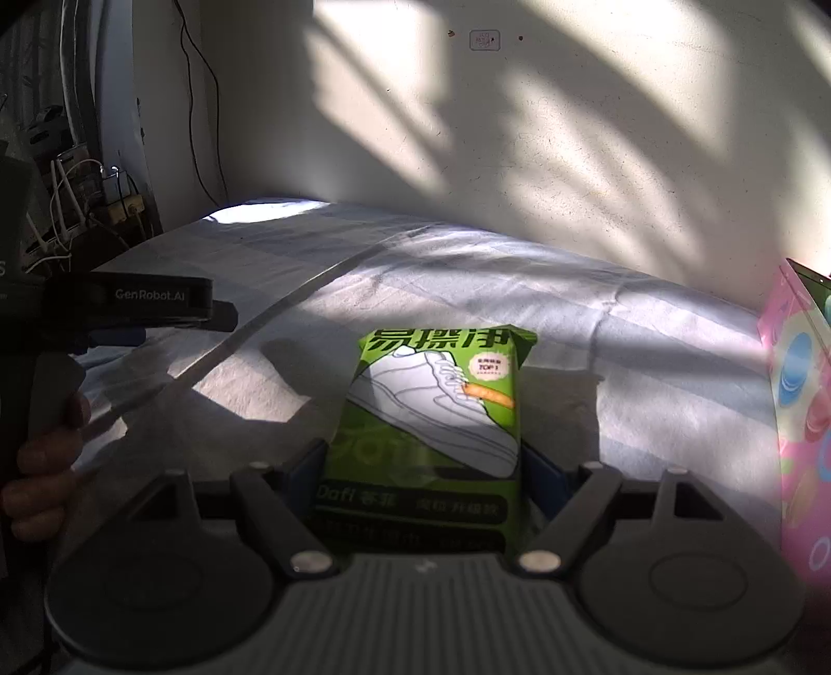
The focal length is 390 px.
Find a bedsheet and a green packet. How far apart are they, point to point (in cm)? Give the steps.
Bedsheet: pixel (644, 373), depth ≈ 20.0 cm
Green packet: pixel (422, 460), depth ≈ 11.4 cm
Difference in the image plane ≈ 13.1 cm
Depth difference = 20.0 − 11.4 = 8.6 cm
Straight-line distance = √(difference in the image plane² + depth difference²) = √(13.1² + 8.6²) = 15.7 cm
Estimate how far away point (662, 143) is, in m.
0.260
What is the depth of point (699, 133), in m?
0.233
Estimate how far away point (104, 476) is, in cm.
14.1
